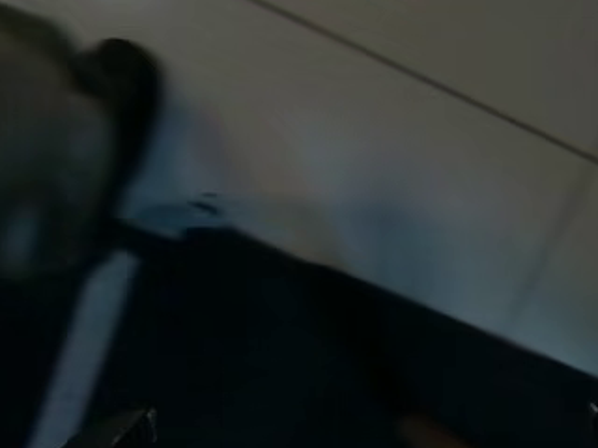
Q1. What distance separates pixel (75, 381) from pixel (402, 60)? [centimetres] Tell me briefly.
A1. The real-world distance between pixel (75, 381) and pixel (402, 60) is approximately 35.5 centimetres.

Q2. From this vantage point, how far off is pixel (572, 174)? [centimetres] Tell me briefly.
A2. Pixel (572, 174) sits 63.2 centimetres from the camera.

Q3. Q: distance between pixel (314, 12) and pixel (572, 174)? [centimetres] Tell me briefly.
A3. Going straight from pixel (314, 12) to pixel (572, 174) covers 24.9 centimetres.

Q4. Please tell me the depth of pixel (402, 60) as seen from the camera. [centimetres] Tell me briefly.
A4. In camera coordinates, pixel (402, 60) has a depth of 61.0 centimetres.

